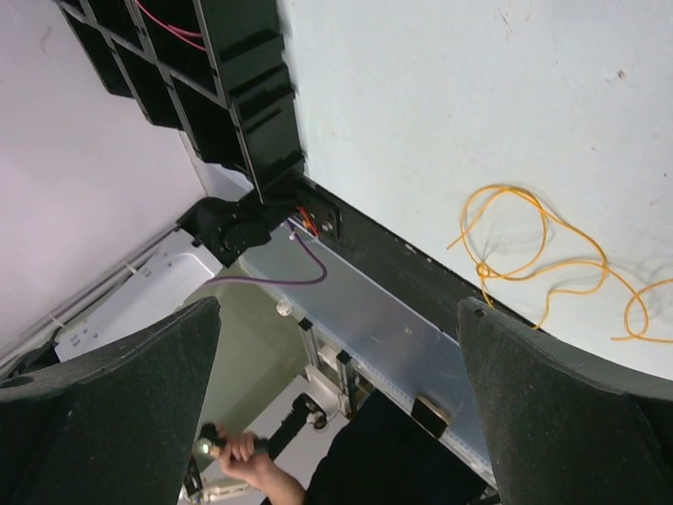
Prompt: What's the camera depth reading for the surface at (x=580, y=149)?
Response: That's 0.25 m.

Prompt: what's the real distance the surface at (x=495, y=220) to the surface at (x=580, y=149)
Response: 0.10 m or so.

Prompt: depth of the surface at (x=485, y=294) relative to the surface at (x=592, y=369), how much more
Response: I'd say 0.34 m.

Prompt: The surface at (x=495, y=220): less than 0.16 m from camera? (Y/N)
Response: N

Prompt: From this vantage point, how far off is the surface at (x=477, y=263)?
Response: 0.40 m.

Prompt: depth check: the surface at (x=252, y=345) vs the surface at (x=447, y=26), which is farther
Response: It would be the surface at (x=252, y=345).

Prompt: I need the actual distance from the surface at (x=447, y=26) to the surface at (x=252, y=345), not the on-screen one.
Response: That's roughly 2.04 m.

